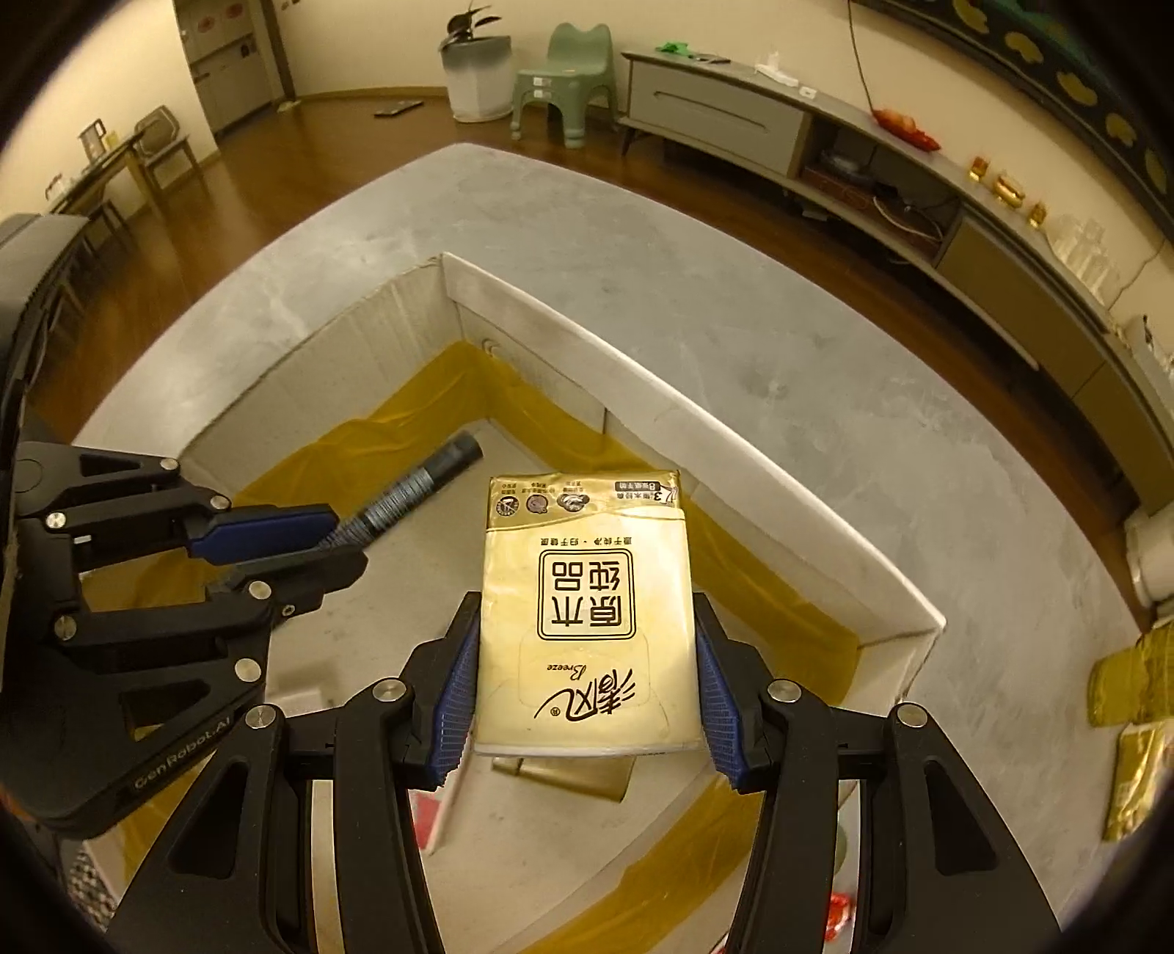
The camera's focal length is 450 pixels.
Would the gold carton seen at (588, 664) go between two walls 6 centimeters apart? (Y/N) Y
